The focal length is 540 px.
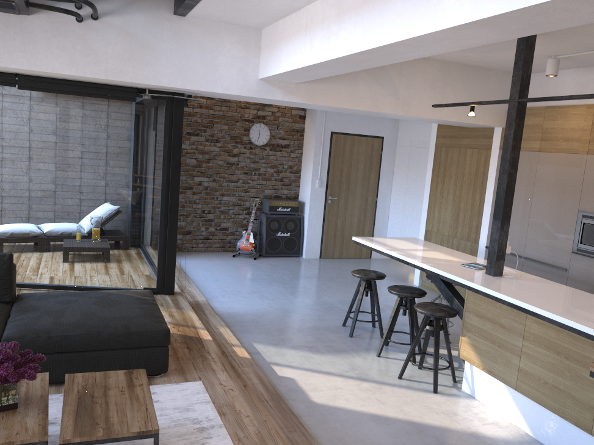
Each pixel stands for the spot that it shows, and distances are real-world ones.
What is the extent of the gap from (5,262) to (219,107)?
206 inches

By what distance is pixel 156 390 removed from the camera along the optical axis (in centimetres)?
346

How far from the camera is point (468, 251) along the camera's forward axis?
680 cm

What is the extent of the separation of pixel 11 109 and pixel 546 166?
5427 millimetres

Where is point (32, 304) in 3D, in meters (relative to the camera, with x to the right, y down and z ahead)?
(-1.87, 0.58, 3.84)

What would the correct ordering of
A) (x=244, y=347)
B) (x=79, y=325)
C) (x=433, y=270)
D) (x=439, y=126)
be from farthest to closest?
(x=439, y=126)
(x=244, y=347)
(x=433, y=270)
(x=79, y=325)

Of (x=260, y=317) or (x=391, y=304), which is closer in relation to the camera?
(x=260, y=317)

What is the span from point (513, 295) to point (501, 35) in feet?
6.52

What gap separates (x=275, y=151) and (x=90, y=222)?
415 centimetres

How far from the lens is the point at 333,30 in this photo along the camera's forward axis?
3637 millimetres

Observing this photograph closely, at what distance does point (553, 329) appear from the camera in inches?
136

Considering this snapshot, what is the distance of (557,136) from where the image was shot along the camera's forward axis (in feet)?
18.4

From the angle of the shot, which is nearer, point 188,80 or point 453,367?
point 453,367

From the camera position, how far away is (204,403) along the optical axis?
3345mm

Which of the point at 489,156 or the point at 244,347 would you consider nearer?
the point at 244,347

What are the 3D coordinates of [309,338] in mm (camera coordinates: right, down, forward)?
(119, 1127, 5246)

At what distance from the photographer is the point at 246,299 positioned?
6388mm

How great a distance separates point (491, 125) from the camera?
6.18m

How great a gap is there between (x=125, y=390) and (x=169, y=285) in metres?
2.94

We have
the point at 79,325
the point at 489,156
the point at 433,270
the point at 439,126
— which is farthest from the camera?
the point at 439,126

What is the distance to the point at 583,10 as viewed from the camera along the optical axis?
2059mm

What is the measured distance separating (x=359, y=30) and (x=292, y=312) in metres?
3.53

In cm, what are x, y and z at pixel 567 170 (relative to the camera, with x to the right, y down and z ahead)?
(274, -52, 546)
